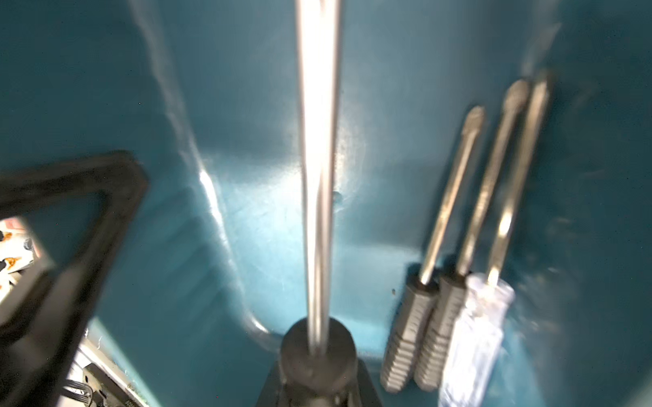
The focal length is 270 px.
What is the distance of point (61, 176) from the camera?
0.240ft

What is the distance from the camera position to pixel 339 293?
0.487 feet

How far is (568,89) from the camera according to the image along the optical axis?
0.077 meters

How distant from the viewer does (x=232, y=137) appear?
11.2 centimetres

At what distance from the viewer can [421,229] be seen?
120mm

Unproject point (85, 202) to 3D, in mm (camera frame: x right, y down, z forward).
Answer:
(-74, 0, 83)

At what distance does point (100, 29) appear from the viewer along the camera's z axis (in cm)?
8.1

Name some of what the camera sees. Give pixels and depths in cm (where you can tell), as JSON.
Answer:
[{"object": "storage box", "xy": [70, 77], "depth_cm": 7.5}, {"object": "screwdriver", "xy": [318, 140]}]

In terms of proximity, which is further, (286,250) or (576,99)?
(286,250)

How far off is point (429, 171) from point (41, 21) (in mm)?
120

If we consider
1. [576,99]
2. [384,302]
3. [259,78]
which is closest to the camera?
[576,99]

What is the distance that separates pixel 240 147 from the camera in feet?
0.374

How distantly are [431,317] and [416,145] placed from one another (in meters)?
0.078

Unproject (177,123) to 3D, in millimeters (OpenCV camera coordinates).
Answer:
(-59, -29, 109)

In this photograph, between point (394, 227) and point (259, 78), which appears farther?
point (394, 227)

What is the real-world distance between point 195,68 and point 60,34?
36 millimetres

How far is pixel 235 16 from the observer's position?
9.2 centimetres

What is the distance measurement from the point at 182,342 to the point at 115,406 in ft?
1.052
